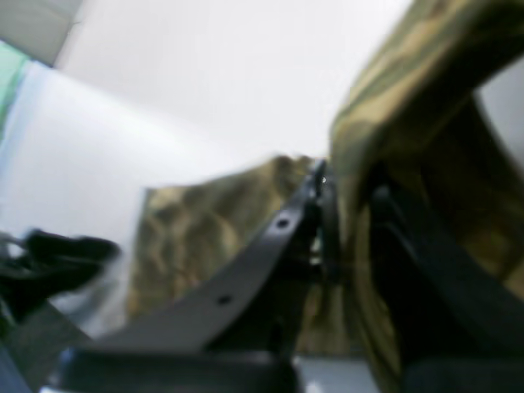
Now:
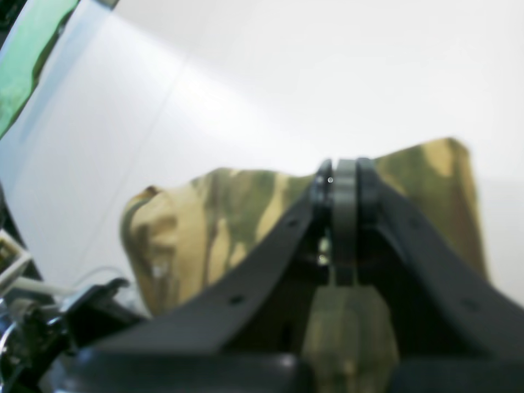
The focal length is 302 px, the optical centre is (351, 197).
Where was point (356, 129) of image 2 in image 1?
[237, 137]
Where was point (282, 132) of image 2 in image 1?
[193, 145]
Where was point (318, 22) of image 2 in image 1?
[212, 72]
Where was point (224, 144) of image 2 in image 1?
[156, 159]
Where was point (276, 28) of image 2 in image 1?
[186, 77]
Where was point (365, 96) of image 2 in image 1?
[241, 116]
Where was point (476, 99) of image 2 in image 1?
[298, 111]
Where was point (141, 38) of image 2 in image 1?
[85, 90]
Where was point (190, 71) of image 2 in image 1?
[127, 111]
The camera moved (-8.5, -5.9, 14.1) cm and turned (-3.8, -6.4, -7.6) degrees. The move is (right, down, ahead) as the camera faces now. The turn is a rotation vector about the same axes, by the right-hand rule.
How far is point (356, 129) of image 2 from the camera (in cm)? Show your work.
In image 1: (237, 137)
Lens distortion: small
Corrected for the turn = (237, 137) rotated by (3.8, 6.4, 7.6) degrees = (282, 106)
Parallax in x = 282 - 356 = -74 px
Pixels from centre = 282 - 351 = -69 px
Depth = (focal length * move right - pixels from centre * move ahead) / parallax = (302 * (-8.5) - (-69) * 14.1) / (-74) = (-2567 - (-972.9)) / (-74) = -1594.1 / (-74) = 21.5 cm
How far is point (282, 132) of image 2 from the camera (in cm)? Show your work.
In image 1: (193, 145)
Lens distortion: small
Corrected for the turn = (193, 145) rotated by (3.8, 6.4, 7.6) degrees = (241, 110)
Parallax in x = 241 - 282 = -41 px
Pixels from centre = 241 - 351 = -110 px
Depth = (focal length * move right - pixels from centre * move ahead) / parallax = (302 * (-8.5) - (-110) * 14.1) / (-41) = (-2567 - (-1551)) / (-41) = -1016 / (-41) = 24.8 cm
